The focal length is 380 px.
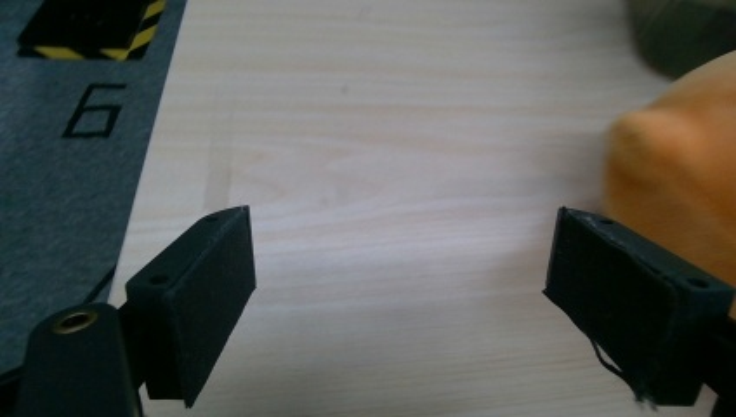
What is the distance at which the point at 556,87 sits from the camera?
0.224 meters

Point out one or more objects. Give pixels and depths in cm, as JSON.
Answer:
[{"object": "plush toy", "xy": [686, 164], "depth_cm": 11.4}]

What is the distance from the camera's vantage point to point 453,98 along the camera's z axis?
8.23 inches

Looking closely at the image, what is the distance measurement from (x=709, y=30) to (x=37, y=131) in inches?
44.84

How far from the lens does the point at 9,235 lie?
709mm

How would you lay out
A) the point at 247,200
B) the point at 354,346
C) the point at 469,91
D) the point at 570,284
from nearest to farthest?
1. the point at 570,284
2. the point at 354,346
3. the point at 247,200
4. the point at 469,91

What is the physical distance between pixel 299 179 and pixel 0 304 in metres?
0.786

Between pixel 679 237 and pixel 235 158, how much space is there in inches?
6.75

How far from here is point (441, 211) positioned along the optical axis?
167mm

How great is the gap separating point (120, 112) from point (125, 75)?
5.38 inches

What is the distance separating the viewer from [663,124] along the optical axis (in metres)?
0.120

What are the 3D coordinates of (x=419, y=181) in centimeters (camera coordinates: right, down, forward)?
(2.4, -1.3, 17.5)

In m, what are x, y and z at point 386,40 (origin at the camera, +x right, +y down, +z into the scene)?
(0.011, -0.104, 0.234)

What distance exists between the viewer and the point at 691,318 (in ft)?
0.202

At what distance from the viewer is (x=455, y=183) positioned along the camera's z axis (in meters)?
0.176

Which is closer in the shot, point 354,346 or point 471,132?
point 354,346

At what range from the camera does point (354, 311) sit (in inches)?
5.56

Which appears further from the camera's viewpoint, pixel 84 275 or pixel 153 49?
pixel 153 49
